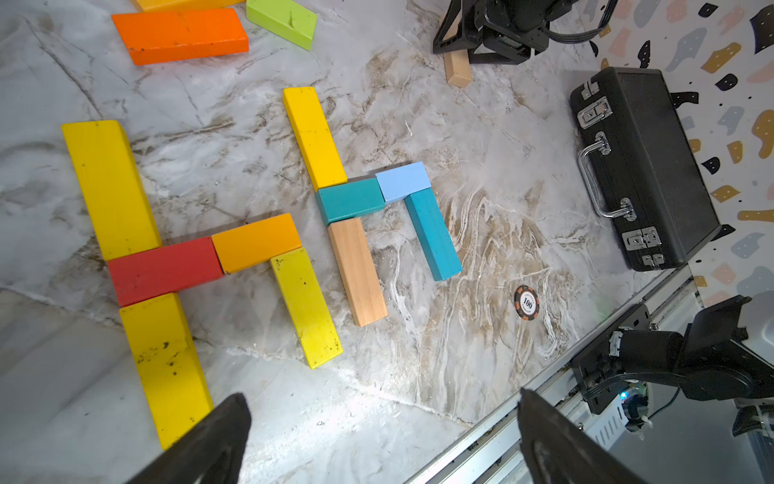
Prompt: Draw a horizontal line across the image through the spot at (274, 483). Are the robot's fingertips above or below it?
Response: In the image, the robot's fingertips are above the spot at (274, 483).

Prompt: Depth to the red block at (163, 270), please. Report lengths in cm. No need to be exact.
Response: 19 centimeters.

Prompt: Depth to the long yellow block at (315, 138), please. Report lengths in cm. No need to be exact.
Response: 25 centimeters.

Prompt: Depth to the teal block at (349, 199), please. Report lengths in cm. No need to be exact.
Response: 25 centimeters.

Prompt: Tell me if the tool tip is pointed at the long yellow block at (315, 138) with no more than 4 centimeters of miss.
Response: No.

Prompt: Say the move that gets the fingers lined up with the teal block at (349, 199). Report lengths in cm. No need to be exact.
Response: 3 centimeters left, 1 centimeter up.

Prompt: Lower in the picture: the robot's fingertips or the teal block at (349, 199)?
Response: The robot's fingertips are lower in the picture.

